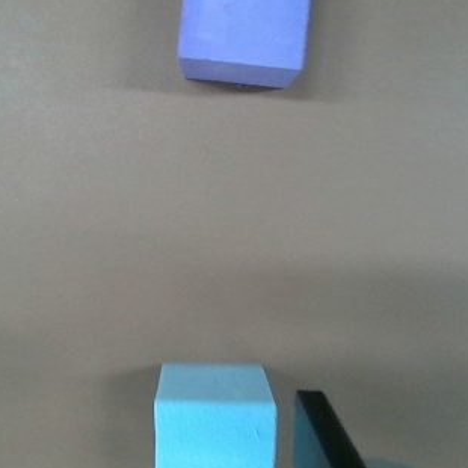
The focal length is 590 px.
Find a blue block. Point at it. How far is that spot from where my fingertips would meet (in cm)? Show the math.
Where the fingertips would meet: pixel (128, 403), depth ≈ 16.4 cm
Blue block: pixel (213, 443), depth ≈ 28.5 cm
Ahead = object depth - fingertip depth = 28.5 - 16.4 = 12.1 cm
Right of the fingertips ≈ 3.4 cm
Down from the fingertips ≈ 6.4 cm
Straight-line distance = sqrt(ahead^2 + right^2 + down^2) = sqrt(12.1^2 + 3.4^2 + 6.4^2) = 14.1 cm
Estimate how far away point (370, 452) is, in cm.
34.2
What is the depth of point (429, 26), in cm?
33.1
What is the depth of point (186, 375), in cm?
32.6
